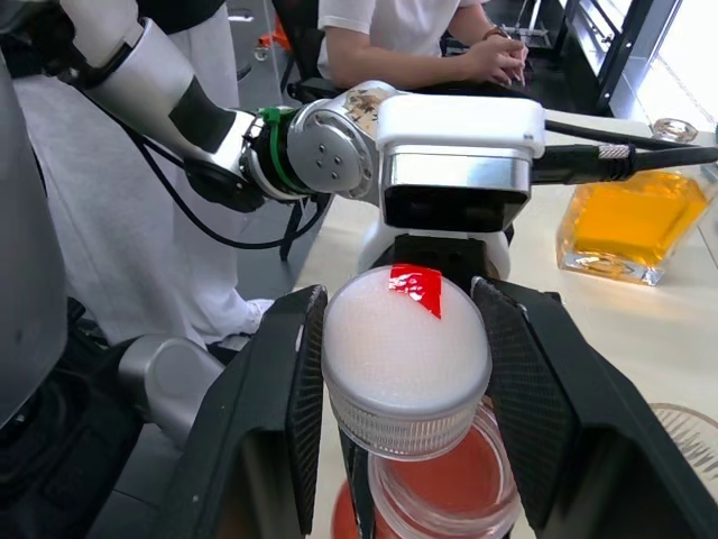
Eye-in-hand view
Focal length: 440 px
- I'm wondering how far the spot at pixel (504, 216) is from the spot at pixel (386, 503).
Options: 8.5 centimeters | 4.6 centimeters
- 8.5 centimeters
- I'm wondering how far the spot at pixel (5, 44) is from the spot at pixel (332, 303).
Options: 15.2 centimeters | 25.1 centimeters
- 25.1 centimeters
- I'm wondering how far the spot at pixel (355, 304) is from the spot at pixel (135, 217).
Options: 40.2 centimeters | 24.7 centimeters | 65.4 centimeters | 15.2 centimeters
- 65.4 centimeters
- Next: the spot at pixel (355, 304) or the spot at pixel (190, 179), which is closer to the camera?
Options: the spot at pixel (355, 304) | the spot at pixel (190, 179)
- the spot at pixel (355, 304)
